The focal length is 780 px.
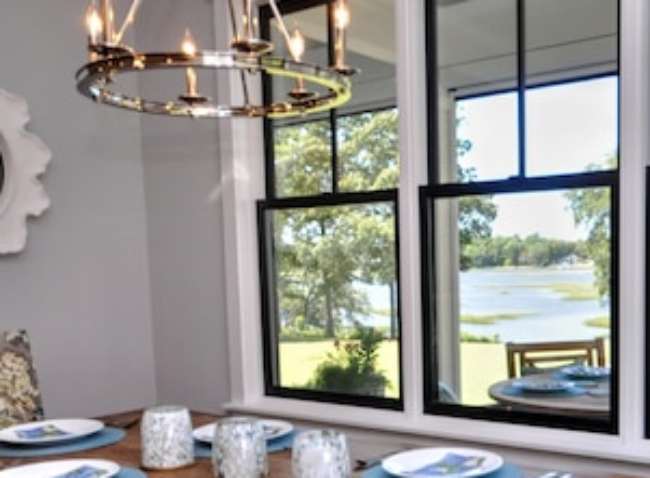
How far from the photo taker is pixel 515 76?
277cm

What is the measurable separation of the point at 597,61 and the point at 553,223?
1.96 ft

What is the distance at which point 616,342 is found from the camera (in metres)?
2.37

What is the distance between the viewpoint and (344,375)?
3248mm

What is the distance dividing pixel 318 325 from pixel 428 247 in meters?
0.70

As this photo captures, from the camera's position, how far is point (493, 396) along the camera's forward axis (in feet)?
8.95

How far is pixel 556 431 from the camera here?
98.5 inches

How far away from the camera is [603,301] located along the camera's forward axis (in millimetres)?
2691

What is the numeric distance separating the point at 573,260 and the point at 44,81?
2.32m

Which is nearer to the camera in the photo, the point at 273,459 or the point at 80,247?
the point at 273,459

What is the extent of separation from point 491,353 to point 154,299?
1.65 m

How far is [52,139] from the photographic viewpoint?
3541mm

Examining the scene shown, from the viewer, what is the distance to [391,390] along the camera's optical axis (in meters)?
3.09

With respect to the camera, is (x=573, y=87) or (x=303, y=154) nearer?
(x=573, y=87)

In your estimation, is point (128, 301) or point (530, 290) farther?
point (128, 301)

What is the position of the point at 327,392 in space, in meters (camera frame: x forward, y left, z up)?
(3.25, -0.01, -0.65)

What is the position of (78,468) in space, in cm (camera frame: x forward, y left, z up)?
(178, 55, -52)

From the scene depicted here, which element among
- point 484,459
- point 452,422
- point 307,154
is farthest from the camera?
point 307,154

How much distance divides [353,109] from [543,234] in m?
0.90

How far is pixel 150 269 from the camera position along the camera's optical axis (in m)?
3.83

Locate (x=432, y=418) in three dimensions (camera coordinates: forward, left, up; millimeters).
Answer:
(2831, -405, -671)

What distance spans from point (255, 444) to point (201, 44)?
233 centimetres

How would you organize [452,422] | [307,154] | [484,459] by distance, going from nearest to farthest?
[484,459] → [452,422] → [307,154]
